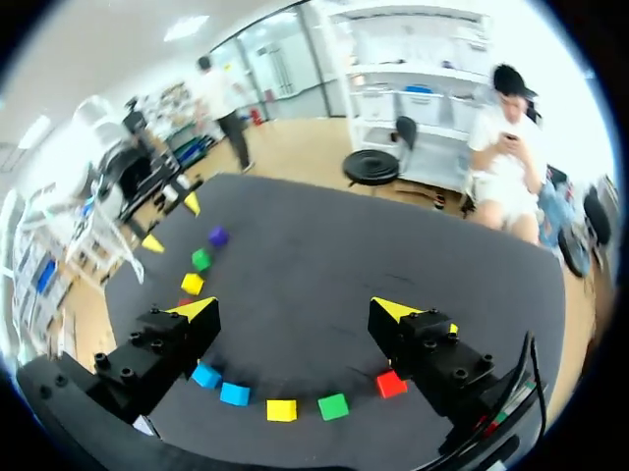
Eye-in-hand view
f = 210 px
For this image, determine the depth of pixel (446, 259). Use cm.
The photo places pixel (446, 259) at a depth of 29 centimetres.
For this image, determine the depth of pixel (159, 107). Use cm.
The photo places pixel (159, 107) at a depth of 306 centimetres.
For this image, determine the depth of pixel (256, 148). Use cm.
The photo places pixel (256, 148) at a depth of 303 centimetres.
For this image, determine the depth of pixel (168, 116). Use cm.
The photo places pixel (168, 116) at a depth of 331 centimetres.
For this image, determine the depth of pixel (325, 299). Use cm.
The photo places pixel (325, 299) at a depth of 31 centimetres.
For this image, determine the depth of pixel (185, 328). Use cm.
The photo places pixel (185, 328) at a depth of 6 centimetres.
200 centimetres: is pixel (256, 98) farther than that from the camera?
Yes
What is the direct line distance between pixel (185, 328) and pixel (168, 116) in cm?
Measured in 3D, the distance from pixel (185, 328) to pixel (168, 116) is 492 centimetres.
